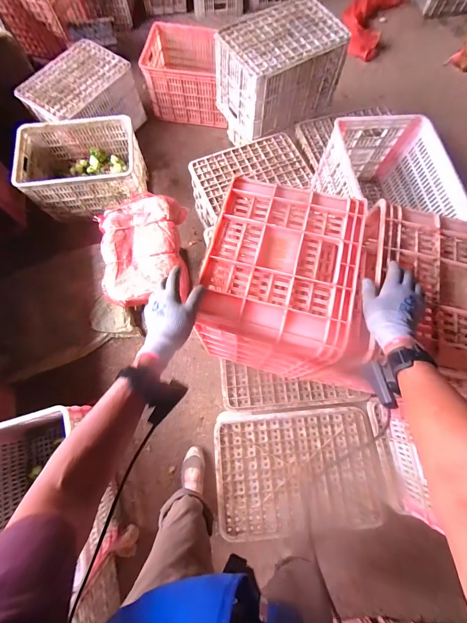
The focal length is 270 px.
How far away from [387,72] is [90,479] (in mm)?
2722

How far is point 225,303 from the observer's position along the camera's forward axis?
49.1cm

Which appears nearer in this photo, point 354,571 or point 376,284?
point 376,284

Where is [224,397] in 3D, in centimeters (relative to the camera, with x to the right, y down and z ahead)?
(-2.9, 29.5, 92.8)

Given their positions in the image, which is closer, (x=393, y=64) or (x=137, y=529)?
(x=137, y=529)

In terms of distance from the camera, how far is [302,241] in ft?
1.754

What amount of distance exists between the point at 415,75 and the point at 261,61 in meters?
1.551

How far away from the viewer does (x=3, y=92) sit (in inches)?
51.50

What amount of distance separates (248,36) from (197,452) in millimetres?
1713

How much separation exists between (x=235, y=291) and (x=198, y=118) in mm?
1589

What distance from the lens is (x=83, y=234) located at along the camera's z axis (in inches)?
59.25

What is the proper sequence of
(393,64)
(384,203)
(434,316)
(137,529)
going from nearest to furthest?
(434,316)
(384,203)
(137,529)
(393,64)

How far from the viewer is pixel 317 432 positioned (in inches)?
35.79

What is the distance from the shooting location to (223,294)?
0.495 m

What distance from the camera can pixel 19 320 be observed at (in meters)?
1.214

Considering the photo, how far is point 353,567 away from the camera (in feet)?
3.438

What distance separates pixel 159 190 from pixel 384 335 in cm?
141.4

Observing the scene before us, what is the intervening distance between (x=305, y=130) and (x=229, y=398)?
1.259 m

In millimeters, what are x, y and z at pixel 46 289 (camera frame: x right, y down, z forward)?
(-875, -104, 1263)

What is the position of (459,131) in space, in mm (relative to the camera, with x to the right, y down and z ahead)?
(1368, -1093, 1640)

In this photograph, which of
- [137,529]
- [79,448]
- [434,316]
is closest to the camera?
[79,448]

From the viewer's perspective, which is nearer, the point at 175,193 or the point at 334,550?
the point at 334,550

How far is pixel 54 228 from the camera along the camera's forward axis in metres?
1.445
